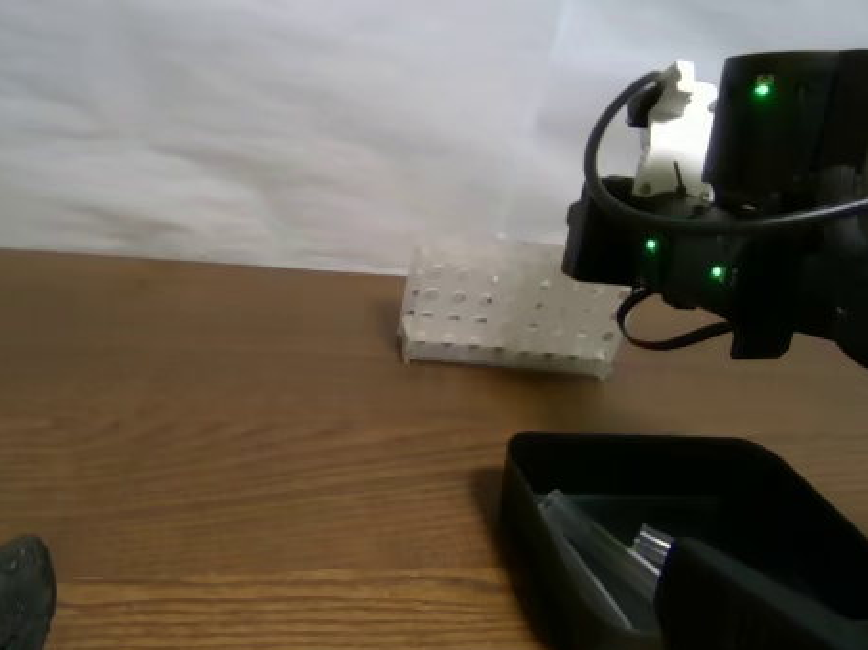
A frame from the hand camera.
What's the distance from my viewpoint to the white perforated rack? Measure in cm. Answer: 48.5 cm
